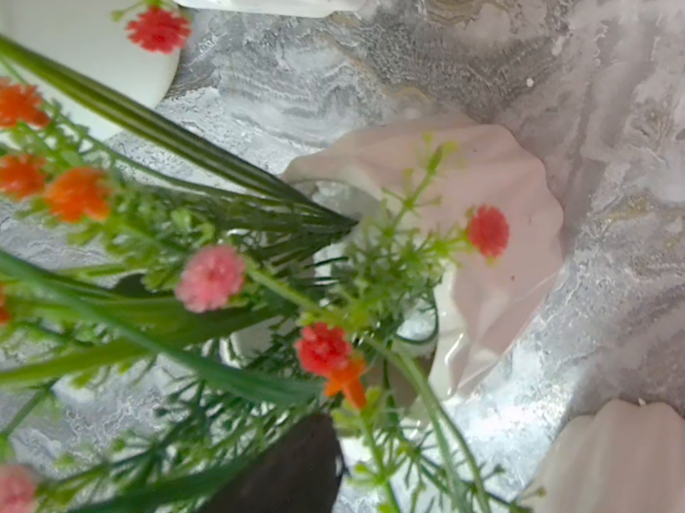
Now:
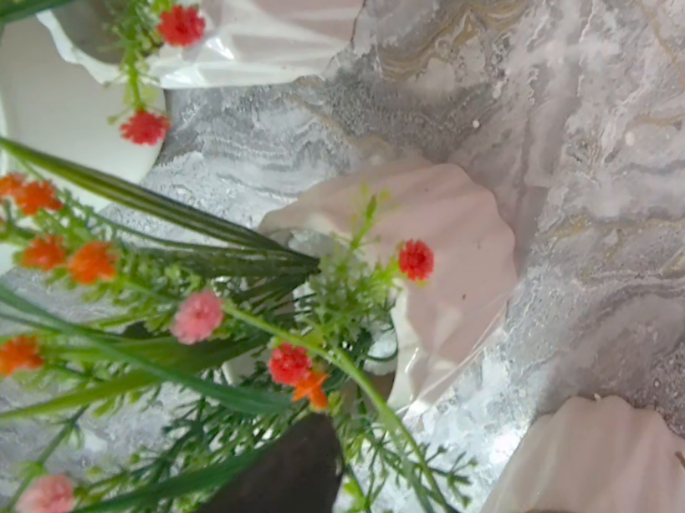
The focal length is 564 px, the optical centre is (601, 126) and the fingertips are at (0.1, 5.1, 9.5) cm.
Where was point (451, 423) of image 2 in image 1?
[472, 412]
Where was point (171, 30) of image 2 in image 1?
out of view
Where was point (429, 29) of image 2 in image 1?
out of view
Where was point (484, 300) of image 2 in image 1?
[531, 283]
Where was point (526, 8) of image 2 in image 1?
out of view
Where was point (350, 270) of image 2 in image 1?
[397, 235]
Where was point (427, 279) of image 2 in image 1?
[499, 255]
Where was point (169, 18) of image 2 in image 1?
out of view
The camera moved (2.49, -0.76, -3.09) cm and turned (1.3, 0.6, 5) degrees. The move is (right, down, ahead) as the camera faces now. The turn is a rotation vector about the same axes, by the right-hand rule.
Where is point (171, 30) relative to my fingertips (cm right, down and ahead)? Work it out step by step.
Same point in image 1: out of view, so can't triangulate
Depth ≈ 13.5 cm
Right of the camera ≈ -10.3 cm
Down from the camera ≈ -2.1 cm
From the fingertips = (right, down, depth) − fingertips = (-10.3, -2.1, 13.5) − (0.1, 5.1, 9.5) = (-10.4, -7.2, 4.0) cm
Would the fingertips close on that exact spot? no
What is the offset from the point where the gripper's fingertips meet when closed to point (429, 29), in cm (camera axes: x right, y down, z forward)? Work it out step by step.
Same point in image 1: out of view, so can't triangulate
Depth ≈ 25.7 cm
Right of the camera ≈ -7.9 cm
Down from the camera ≈ -4.1 cm
From the fingertips = (right, down, depth) − fingertips = (-7.9, -4.1, 25.7) − (0.1, 5.1, 9.5) = (-8.0, -9.2, 16.2) cm
Would the fingertips close on that exact spot? no
